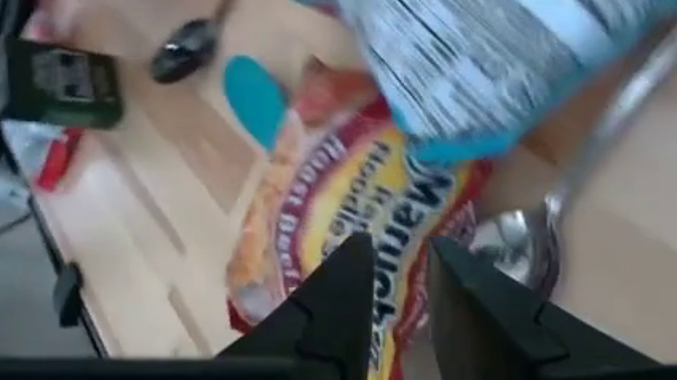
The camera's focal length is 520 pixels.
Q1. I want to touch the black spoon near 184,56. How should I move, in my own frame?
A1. 11.6 centimeters to the left, 0.8 centimeters up and 22.9 centimeters forward from the fingertips.

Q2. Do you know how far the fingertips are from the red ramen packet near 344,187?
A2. Looks like 8.9 centimeters.

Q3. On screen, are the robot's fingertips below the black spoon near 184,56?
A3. Yes.

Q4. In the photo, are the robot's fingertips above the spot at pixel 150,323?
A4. Yes.

